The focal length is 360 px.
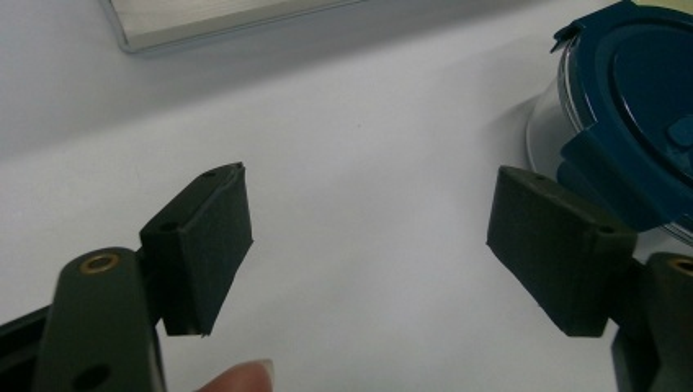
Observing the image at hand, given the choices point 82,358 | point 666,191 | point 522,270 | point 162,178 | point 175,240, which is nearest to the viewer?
point 82,358

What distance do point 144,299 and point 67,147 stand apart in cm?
16.2

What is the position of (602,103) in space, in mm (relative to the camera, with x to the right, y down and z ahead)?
(117, -43, 162)

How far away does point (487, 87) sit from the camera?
0.828 feet

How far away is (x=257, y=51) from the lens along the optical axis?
0.226 metres

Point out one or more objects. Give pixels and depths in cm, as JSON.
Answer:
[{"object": "container", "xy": [630, 106], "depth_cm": 16.3}]

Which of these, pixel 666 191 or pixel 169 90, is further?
pixel 169 90

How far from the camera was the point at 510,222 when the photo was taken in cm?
9.9

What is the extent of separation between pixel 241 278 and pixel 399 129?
128 mm

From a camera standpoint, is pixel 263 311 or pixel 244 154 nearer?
pixel 263 311

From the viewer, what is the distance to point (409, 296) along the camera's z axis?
17.9 centimetres

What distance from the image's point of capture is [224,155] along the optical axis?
7.56 inches

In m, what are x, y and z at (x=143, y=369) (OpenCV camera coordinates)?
(-0.028, 0.024, 0.049)

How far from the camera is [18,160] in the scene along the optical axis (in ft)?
0.558

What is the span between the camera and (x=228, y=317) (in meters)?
0.159

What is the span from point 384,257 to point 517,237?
9.4 centimetres

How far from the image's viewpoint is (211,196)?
0.085 m

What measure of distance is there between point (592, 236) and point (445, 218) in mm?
128
